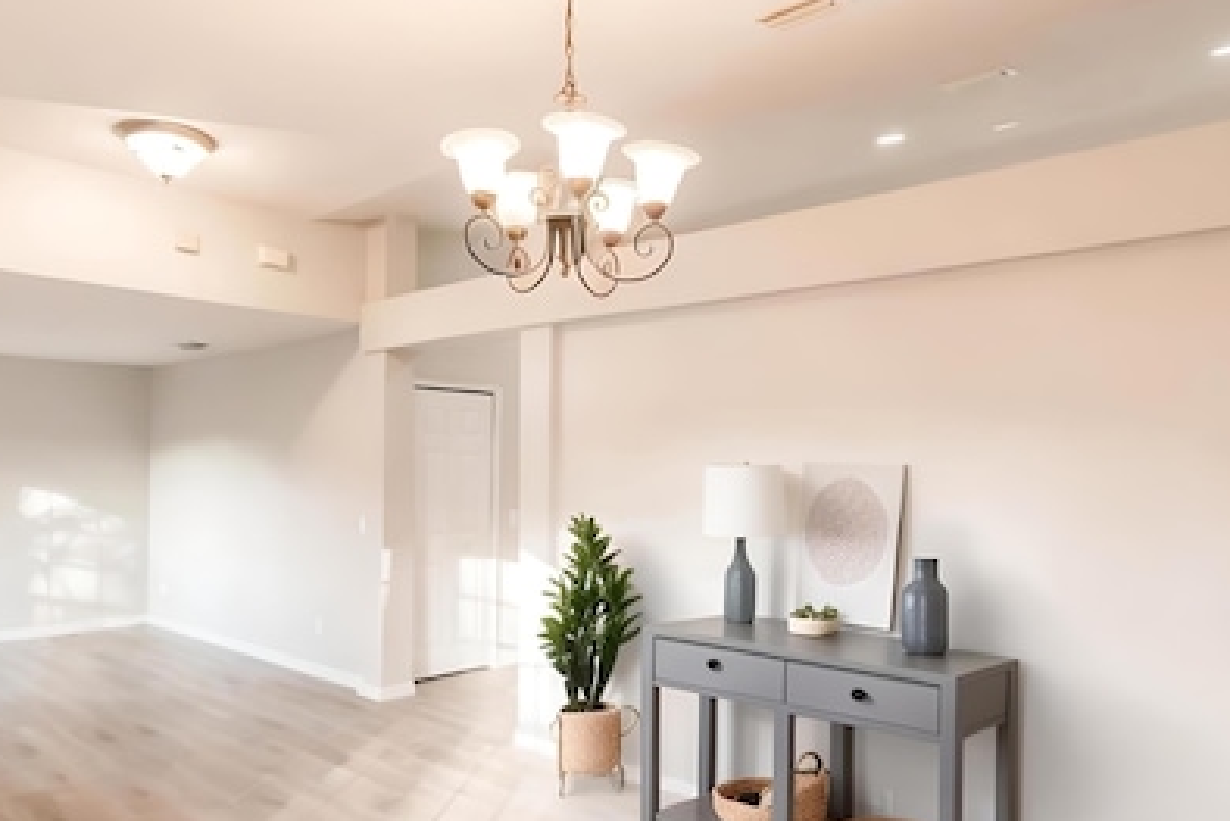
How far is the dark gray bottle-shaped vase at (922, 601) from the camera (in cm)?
335.5
